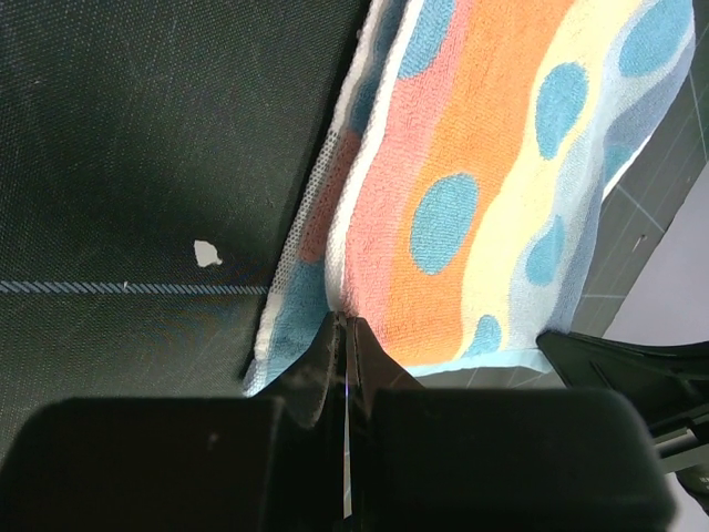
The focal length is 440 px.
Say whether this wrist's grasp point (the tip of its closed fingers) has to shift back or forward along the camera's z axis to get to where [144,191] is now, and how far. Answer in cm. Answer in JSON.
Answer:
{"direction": "back", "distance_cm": 4.0}

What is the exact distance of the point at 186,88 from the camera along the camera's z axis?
0.10 meters

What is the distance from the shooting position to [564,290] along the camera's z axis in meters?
0.30

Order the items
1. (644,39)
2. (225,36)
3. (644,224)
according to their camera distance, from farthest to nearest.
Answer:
(644,224) > (644,39) > (225,36)

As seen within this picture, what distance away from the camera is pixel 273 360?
0.538 feet

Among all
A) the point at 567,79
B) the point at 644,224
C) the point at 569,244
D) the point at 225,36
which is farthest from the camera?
the point at 644,224

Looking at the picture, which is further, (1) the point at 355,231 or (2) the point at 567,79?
(2) the point at 567,79

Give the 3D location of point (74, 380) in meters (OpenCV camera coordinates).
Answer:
(-0.078, 0.031, 0.120)

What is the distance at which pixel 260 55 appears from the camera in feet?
0.37

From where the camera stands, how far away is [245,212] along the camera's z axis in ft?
0.44

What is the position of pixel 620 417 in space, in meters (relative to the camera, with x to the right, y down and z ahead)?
(0.020, 0.011, 0.033)

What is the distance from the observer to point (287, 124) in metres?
0.13

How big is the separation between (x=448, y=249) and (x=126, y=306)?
134mm

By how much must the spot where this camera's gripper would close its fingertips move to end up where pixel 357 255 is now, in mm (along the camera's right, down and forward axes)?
(4, -23, 9)

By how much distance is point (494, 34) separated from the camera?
163mm

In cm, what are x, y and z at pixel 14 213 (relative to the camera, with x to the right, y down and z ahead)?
(-7.4, -1.2, 9.3)

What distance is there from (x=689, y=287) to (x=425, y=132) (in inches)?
27.95

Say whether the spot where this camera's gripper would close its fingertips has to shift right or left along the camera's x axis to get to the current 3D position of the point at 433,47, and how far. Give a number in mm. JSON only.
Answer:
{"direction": "right", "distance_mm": 30}

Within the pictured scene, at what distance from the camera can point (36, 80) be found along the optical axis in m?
0.09

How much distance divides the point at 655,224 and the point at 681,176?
0.07 meters

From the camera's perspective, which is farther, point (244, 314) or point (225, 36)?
point (244, 314)

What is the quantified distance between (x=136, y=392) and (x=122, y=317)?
0.098ft

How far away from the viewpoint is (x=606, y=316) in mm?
629

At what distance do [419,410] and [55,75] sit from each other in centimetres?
9.9

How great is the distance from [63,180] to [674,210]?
0.73 m

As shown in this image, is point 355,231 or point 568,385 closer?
point 355,231

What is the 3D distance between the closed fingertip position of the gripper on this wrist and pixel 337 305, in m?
0.007
